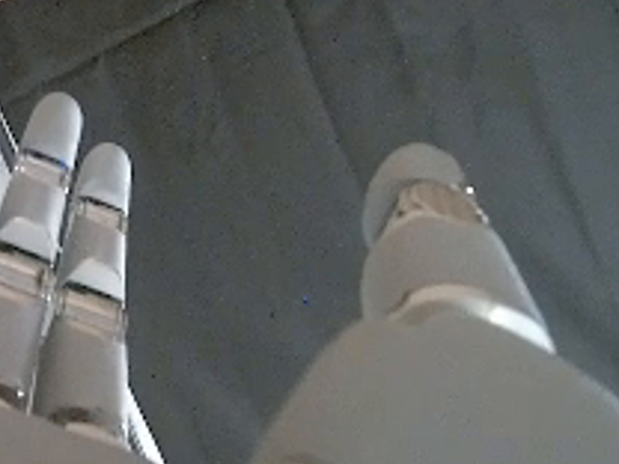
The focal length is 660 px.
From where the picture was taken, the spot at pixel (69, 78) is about 31.4 inches away.
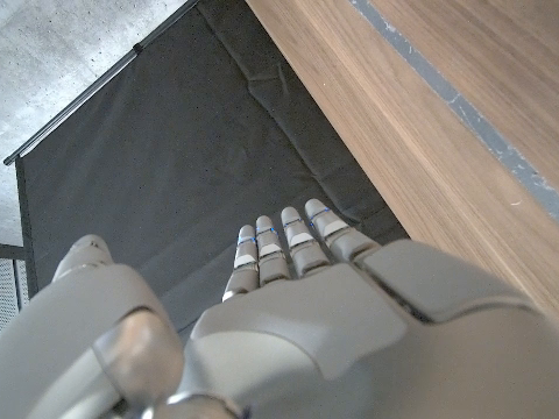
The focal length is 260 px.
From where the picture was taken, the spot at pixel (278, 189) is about 21.7 inches away.
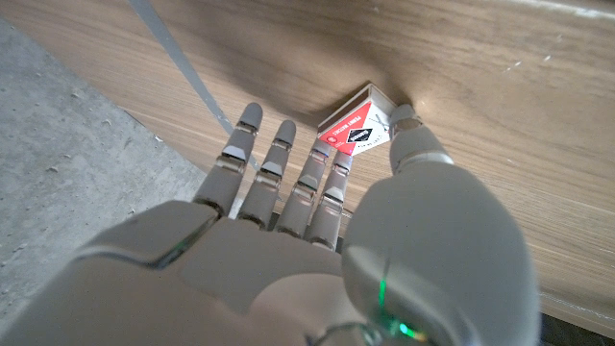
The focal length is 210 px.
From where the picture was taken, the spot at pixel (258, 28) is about 4.7 inches away.
